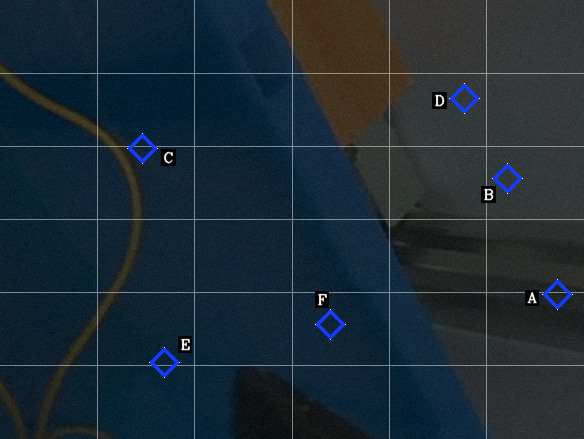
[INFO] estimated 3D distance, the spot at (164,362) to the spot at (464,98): 13.6cm
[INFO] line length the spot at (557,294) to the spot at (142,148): 18.0cm
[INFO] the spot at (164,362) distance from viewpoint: 28.1cm
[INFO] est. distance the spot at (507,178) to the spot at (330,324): 16.4cm
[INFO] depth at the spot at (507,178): 35.8cm
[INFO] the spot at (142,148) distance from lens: 21.0cm
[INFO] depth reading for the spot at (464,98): 34.4cm
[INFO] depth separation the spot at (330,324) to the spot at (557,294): 13.5cm
